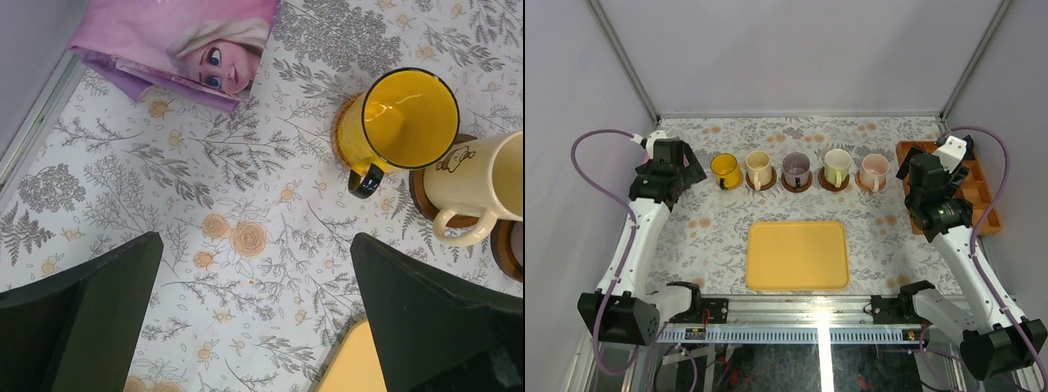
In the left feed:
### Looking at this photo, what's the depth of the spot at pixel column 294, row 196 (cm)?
It's 35.9 centimetres away.

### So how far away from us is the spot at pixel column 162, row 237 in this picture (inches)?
Roughly 13.7 inches from the viewpoint.

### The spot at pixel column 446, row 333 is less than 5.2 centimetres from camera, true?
no

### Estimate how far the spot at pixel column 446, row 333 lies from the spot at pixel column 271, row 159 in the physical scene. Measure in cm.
About 29.3 centimetres, straight-line.

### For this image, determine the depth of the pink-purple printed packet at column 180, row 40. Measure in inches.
Roughly 12.5 inches from the viewpoint.

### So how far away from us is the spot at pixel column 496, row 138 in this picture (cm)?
28.1 centimetres from the camera.

